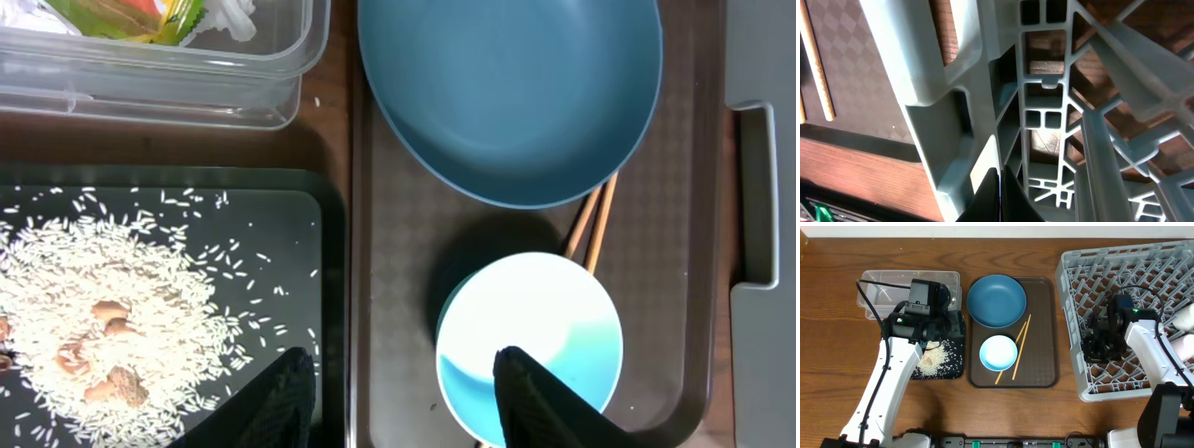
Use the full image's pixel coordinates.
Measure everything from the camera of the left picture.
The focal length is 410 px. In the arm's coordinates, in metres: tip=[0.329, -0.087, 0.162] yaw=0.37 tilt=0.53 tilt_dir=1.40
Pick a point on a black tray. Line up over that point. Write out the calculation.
Black tray: at (249, 213)
Going straight down, the gripper lands at: (322, 275)
Gap right in the picture ≈ -0.043 m
Gap up in the picture ≈ 0.038 m
Picture right, in the arm's axes = (cos(yaw), sin(yaw)) = (cos(0.37), sin(0.37)) = (0.932, 0.362)
Picture up, in the arm's axes = (-sin(yaw), cos(yaw)) = (-0.362, 0.932)
Move = gap right · picture right + gap up · picture up = -0.043 · (0.932, 0.362) + 0.038 · (-0.362, 0.932) = (-0.054, 0.020) m
Goal = tip + move = (0.329, -0.087) + (-0.054, 0.020) = (0.275, -0.067) m
Distance to move = √((-0.054)² + 0.020²) = 0.058 m
Lined up before the move (within 0.02 m)? 0.058 ≥ 0.02, so no
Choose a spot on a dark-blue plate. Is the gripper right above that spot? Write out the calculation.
Dark-blue plate: at (510, 86)
Going straight down, the gripper lands at: (322, 275)
Gap right in the picture ≈ 0.129 m
Gap up in the picture ≈ 0.131 m
Picture right, in the arm's axes = (cos(yaw), sin(yaw)) = (cos(0.37), sin(0.37)) = (0.932, 0.362)
Picture up, in the arm's axes = (-sin(yaw), cos(yaw)) = (-0.362, 0.932)
Move = gap right · picture right + gap up · picture up = 0.129 · (0.932, 0.362) + 0.131 · (-0.362, 0.932) = (0.073, 0.169) m
Goal = tip + move = (0.329, -0.087) + (0.073, 0.169) = (0.402, 0.082) m
Distance to move = √(0.073² + 0.169²) = 0.184 m
Lined up (within 0.02 m)? 0.184 ≥ 0.02, so no
